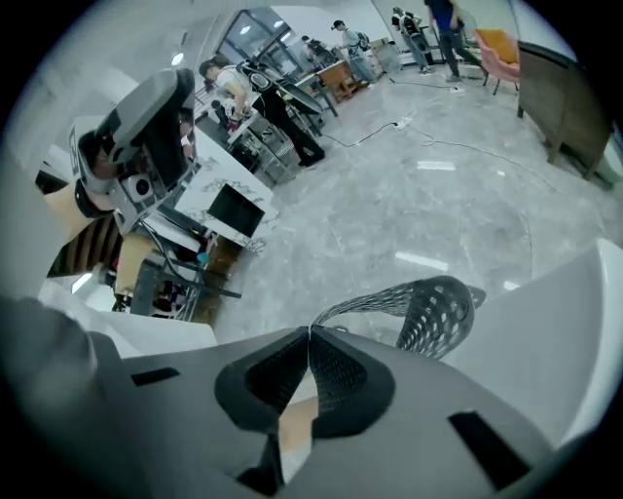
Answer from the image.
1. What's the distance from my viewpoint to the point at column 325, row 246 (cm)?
Approx. 95 cm
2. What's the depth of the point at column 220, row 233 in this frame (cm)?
Approx. 103 cm
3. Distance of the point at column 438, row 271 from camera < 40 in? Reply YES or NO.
YES
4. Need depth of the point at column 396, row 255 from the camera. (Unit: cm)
Approx. 68 cm
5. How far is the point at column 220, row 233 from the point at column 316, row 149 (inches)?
Approx. 52 in
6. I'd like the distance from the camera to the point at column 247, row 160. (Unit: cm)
Approx. 163 cm
